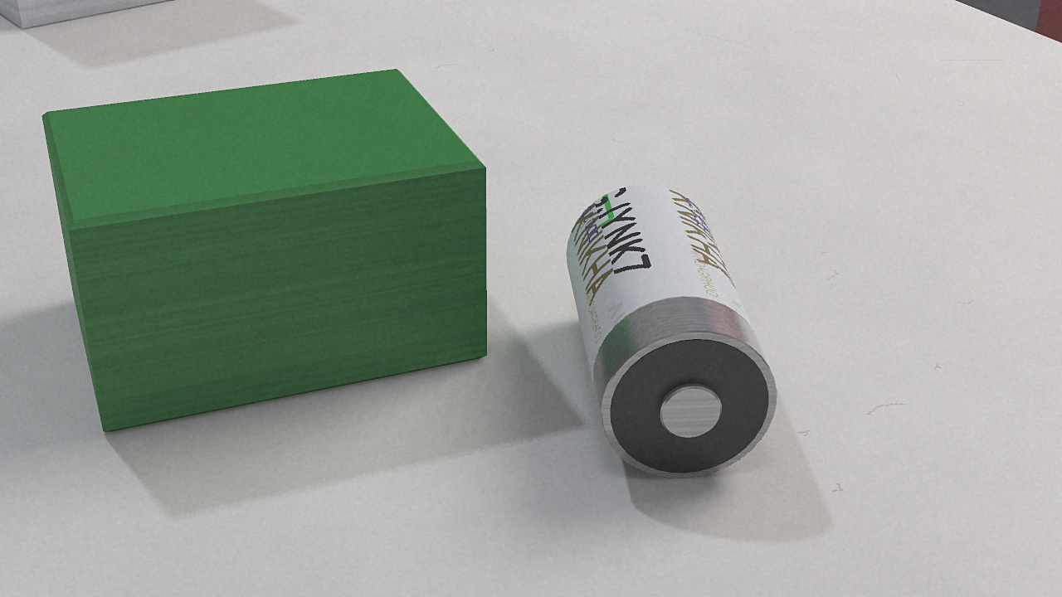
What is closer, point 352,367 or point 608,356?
point 608,356

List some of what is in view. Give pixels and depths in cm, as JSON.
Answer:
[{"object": "battery", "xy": [666, 335], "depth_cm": 19.4}]

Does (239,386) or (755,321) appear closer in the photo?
(239,386)

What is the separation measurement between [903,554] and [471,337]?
79 millimetres

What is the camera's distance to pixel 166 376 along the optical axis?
214 mm

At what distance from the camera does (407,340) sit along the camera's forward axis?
227mm

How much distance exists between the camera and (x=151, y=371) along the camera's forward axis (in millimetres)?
212

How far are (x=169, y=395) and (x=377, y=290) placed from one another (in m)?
0.036

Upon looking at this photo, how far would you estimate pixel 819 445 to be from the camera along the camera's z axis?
0.704 ft

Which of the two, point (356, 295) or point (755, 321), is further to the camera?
point (755, 321)

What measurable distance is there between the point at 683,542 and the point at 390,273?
64 mm

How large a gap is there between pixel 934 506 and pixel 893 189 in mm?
112

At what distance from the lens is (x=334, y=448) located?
21.3 cm

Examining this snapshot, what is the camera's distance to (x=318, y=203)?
20.9 centimetres

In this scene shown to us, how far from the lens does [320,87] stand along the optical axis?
9.63 inches

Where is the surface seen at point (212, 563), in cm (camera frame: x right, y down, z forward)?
(-4.4, 3.7, 18.9)

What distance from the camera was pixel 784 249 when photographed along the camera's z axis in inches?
10.73

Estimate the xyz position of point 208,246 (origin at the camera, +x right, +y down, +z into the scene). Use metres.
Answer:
(-0.048, -0.008, 0.206)
